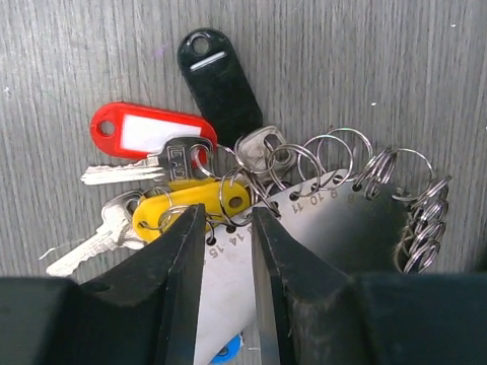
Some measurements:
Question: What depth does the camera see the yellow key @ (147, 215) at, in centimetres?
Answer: approximately 16.0 centimetres

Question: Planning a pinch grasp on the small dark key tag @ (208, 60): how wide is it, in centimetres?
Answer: approximately 2.1 centimetres

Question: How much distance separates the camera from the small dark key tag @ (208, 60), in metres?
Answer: approximately 0.153 metres

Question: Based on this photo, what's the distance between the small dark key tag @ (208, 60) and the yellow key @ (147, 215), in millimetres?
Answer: approximately 66 millimetres

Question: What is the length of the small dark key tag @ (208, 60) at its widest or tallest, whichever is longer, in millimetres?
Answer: approximately 44 millimetres

